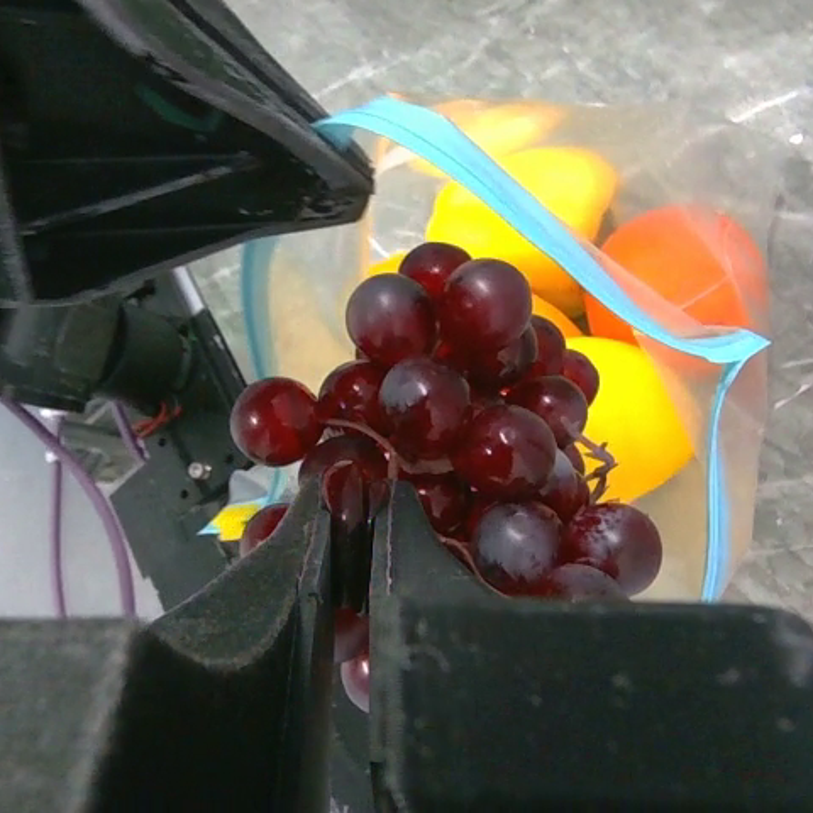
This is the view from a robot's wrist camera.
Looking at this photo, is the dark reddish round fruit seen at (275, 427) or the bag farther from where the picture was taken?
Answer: the bag
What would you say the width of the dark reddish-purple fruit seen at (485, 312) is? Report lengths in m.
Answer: 0.020 meters
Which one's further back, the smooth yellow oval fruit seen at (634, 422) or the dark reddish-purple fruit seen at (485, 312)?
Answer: the smooth yellow oval fruit
